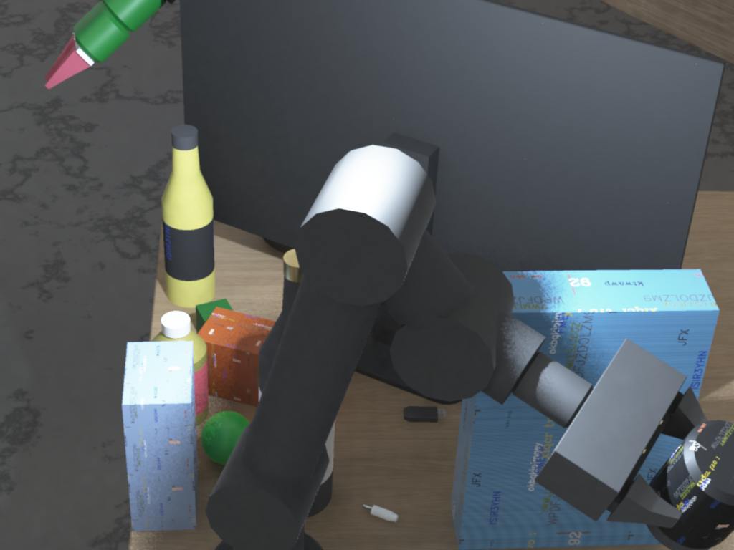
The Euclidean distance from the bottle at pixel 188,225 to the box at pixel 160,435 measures 0.37 metres.
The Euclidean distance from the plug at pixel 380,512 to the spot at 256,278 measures 0.44 metres.
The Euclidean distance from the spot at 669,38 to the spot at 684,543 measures 3.59 metres.
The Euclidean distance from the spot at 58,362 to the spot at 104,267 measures 0.36 metres.
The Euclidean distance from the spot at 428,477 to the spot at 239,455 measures 0.30 metres.
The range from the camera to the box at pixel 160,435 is 1.32 metres.
